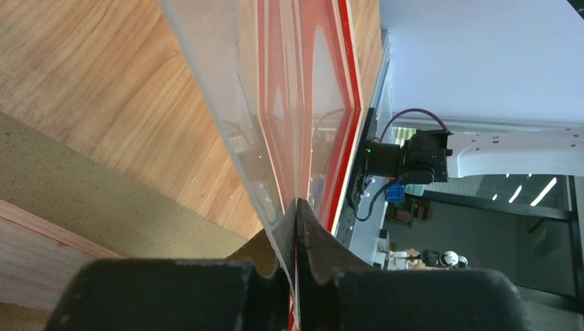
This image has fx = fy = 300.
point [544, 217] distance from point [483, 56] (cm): 393
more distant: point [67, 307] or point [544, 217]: point [544, 217]
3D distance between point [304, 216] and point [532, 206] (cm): 443
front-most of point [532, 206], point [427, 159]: point [427, 159]
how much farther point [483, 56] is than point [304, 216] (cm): 54
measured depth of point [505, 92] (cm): 71
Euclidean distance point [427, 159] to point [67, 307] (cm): 51
